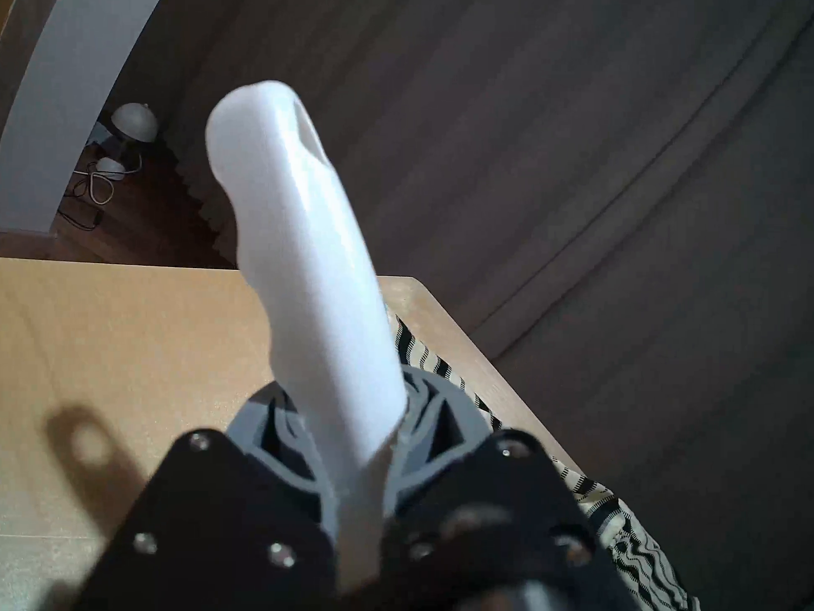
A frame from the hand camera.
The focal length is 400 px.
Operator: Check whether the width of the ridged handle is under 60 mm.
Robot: Yes.
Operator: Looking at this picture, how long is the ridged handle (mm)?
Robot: 91 mm.
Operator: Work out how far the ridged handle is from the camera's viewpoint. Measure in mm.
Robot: 90 mm.
